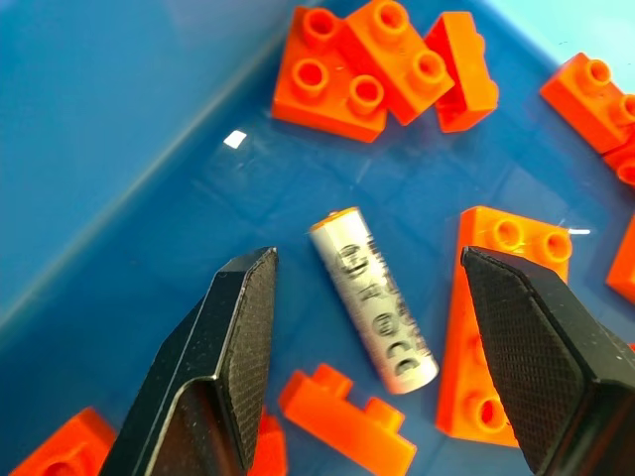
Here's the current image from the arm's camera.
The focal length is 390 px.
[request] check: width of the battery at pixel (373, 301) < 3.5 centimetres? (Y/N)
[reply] Y
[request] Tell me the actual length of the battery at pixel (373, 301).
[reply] roughly 5.1 centimetres
